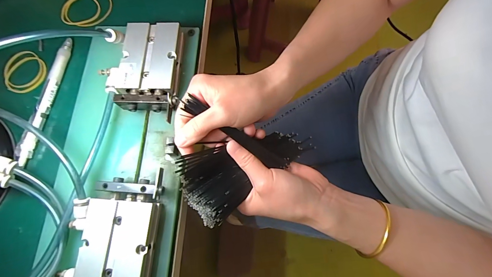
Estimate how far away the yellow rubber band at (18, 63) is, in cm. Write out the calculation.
Edges: (3, 72), (47, 72)
Real size across the line of sight: about 4.9 cm
Apparent size = 47 - 3 = 44 px
Focal length: about 250 px
Depth = focal length * real size / apparent size = 250 * 4.9 / 44 = 27.8 cm
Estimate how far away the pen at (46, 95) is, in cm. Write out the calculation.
Edges: (69, 37), (18, 166)
Real size across the line of sight: about 14.6 cm
Apparent size = sqrt((69 - 18)^2 + (166 - 37)^2) = 139 px
Depth = focal length * real size / apparent size = 250 * 14.6 / 139 = 26.3 cm
